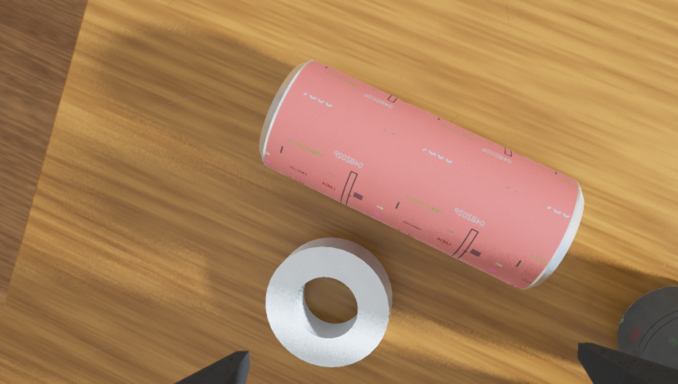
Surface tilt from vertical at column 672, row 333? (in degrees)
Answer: 0
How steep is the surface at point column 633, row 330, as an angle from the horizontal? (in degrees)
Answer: 90
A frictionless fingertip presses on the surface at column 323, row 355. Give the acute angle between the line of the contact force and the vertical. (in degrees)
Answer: 0
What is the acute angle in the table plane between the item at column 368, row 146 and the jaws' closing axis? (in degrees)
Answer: 26
